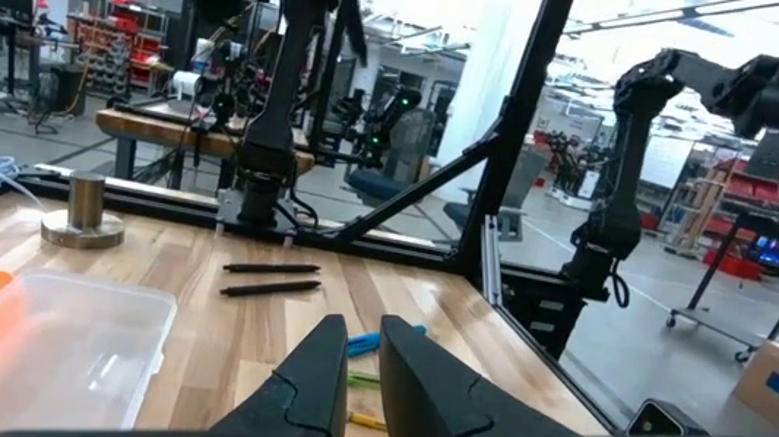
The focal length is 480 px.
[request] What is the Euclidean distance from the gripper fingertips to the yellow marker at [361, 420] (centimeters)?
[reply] Right now, the yellow marker at [361, 420] is 29.9 centimeters from the gripper tips.
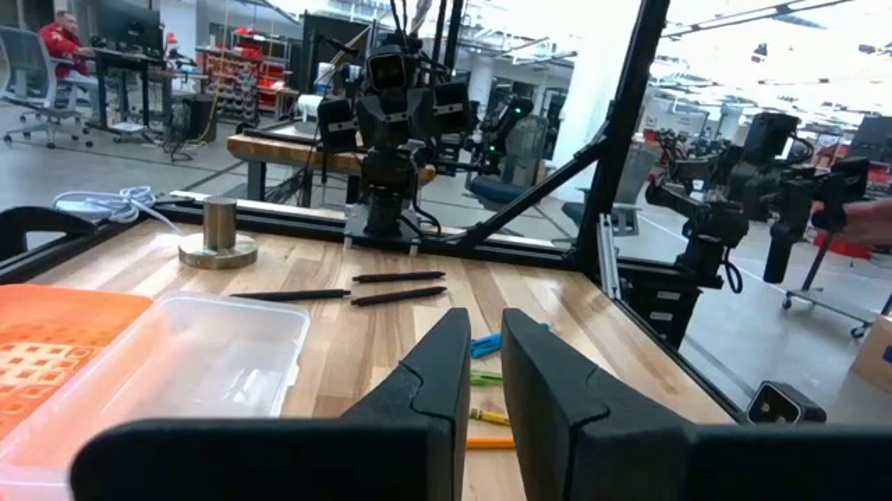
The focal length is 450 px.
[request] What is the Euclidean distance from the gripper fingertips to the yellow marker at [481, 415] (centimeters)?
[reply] Right now, the yellow marker at [481, 415] is 30.1 centimeters from the gripper tips.
